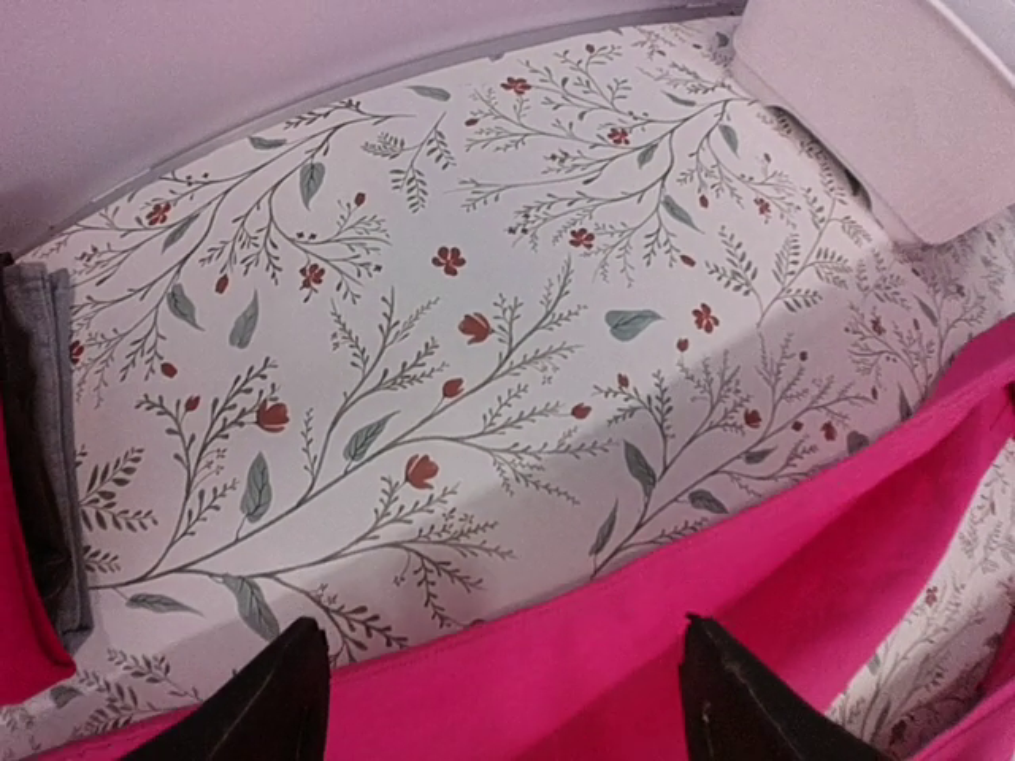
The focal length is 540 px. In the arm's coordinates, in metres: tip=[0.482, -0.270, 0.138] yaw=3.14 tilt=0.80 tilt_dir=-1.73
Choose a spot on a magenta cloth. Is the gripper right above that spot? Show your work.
Magenta cloth: at (815, 571)
Going straight down, the gripper lands at: (457, 597)
Error right in the picture ≈ 0.180 m
Error up in the picture ≈ -0.001 m
Picture right, in the arm's axes = (cos(yaw), sin(yaw)) = (cos(3.14), sin(3.14)) = (-1.000, 0.002)
Picture up, in the arm's axes = (-sin(yaw), cos(yaw)) = (-0.002, -1.000)
Move = error right × picture right + error up × picture up = 0.180 × (-1.000, 0.002) + (-0.001) × (-0.002, -1.000) = (-0.180, 0.001) m
Target = tip + move = (0.482, -0.270) + (-0.180, 0.001) = (0.302, -0.269) m
Length of the move = √((-0.180)² + 0.001²) = 0.180 m
Lined up (within 0.02 m)? 0.180 ≥ 0.02, so no
